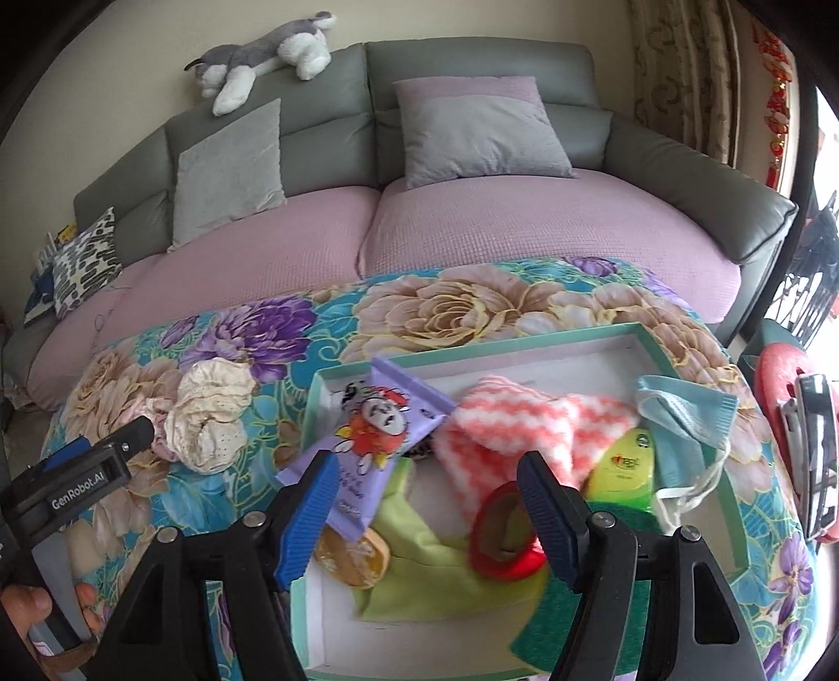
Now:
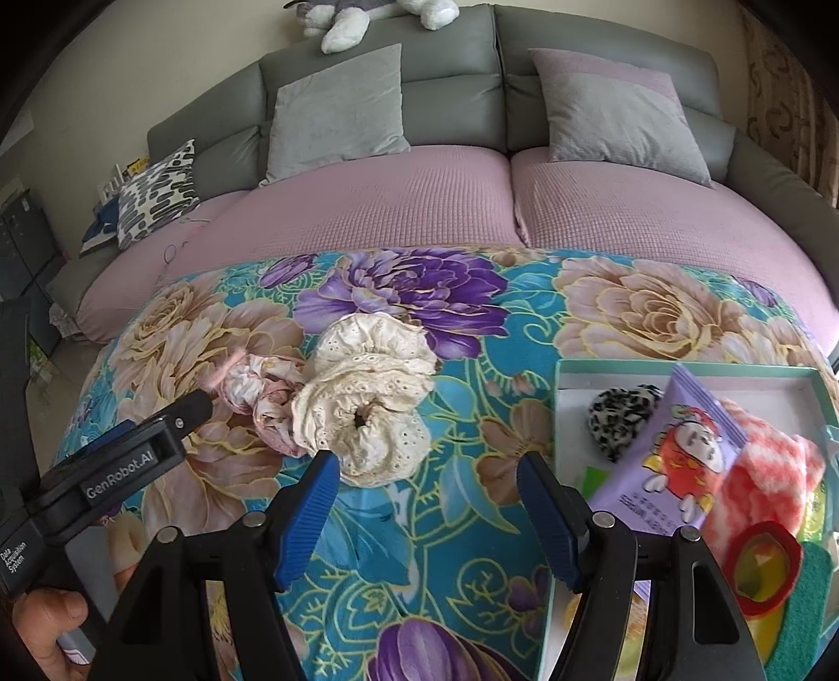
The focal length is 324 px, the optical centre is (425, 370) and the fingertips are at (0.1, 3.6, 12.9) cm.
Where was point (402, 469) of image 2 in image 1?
[223, 457]
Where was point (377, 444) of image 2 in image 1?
[208, 442]
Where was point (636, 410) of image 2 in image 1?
[349, 396]
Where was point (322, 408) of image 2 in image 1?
[180, 425]
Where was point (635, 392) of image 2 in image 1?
[352, 383]
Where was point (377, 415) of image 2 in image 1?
[208, 425]
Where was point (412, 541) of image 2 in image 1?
[235, 507]
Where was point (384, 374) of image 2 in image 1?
[210, 398]
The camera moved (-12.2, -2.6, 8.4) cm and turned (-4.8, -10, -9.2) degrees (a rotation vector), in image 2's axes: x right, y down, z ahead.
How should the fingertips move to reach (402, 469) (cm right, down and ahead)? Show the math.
In image 1: (223, 457)
Lens distortion: too large to triangulate
Estimated depth ≈ 17.1 cm
Right of the camera ≈ -1.2 cm
Down from the camera ≈ 5.4 cm
Offset = (right, down, depth) - fingertips = (-1.2, 5.4, 17.1) - (0.1, 3.6, 12.9) = (-1.3, 1.8, 4.2) cm
Between the fingers? no
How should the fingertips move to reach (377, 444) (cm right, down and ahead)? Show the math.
In image 1: (208, 442)
Lens distortion: too large to triangulate
Estimated depth ≈ 17.2 cm
Right of the camera = (x - centre x) × depth / focal length = (377 - 425) × 17.2 / 324 = -2.5 cm
Down from the camera = (y - centre y) × depth / focal length = (444 - 370) × 17.2 / 324 = 3.9 cm
Offset = (right, down, depth) - fingertips = (-2.5, 3.9, 17.2) - (0.1, 3.6, 12.9) = (-2.6, 0.3, 4.3) cm
Between the fingers? no
